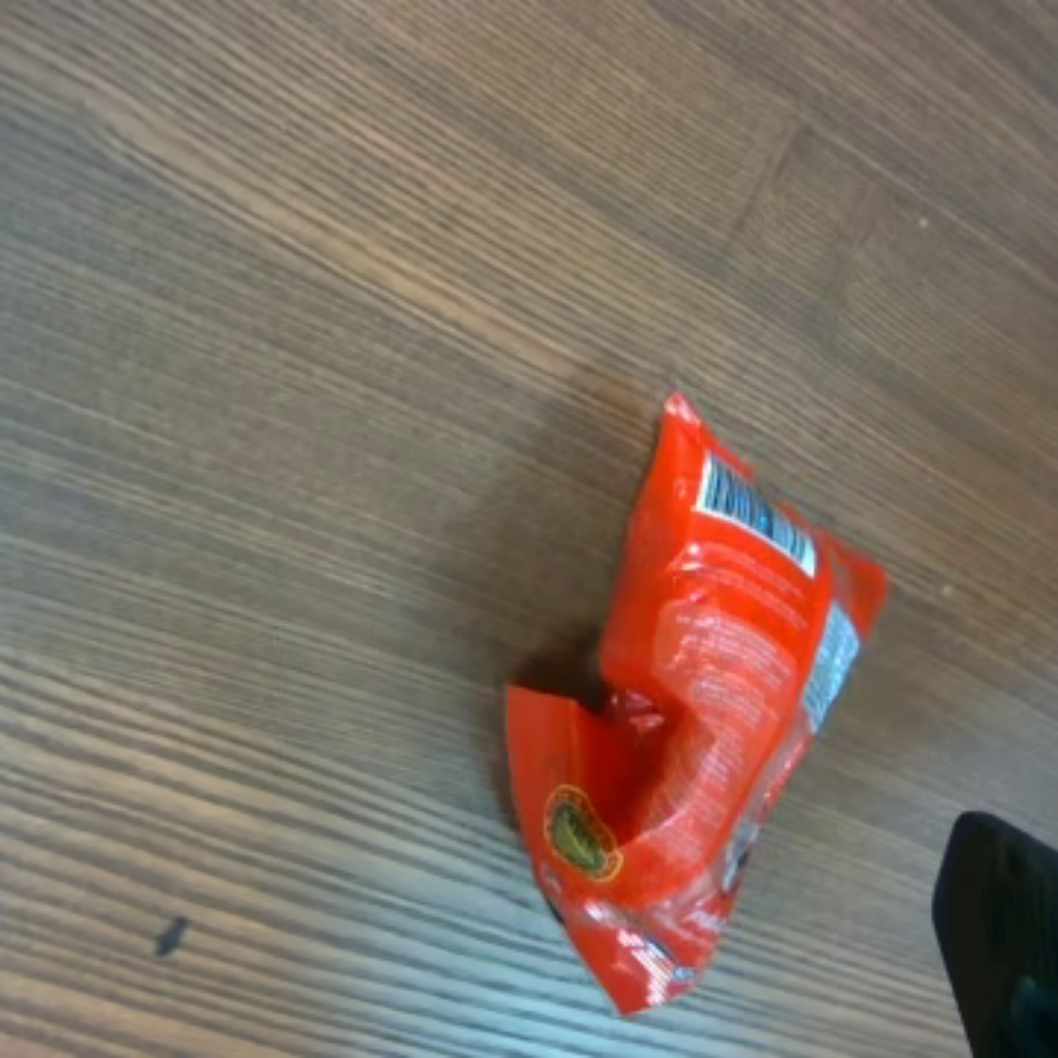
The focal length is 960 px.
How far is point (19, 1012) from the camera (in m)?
0.263
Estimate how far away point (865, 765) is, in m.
0.327
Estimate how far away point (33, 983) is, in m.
0.262
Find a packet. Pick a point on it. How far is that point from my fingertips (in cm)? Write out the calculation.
Where the fingertips would meet: at (456, 869), depth: about 9.5 cm
Packet: at (648, 768), depth: about 25.4 cm
Ahead = object depth - fingertip depth = 25.4 - 9.5 = 15.9 cm
Right of the fingertips: about 4.9 cm
Down from the fingertips: about 2.9 cm
Distance = sqrt(ahead^2 + right^2 + down^2) = sqrt(15.9^2 + 4.9^2 + 2.9^2) = 16.9 cm
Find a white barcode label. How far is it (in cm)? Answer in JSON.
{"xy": [733, 501], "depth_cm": 25.0}
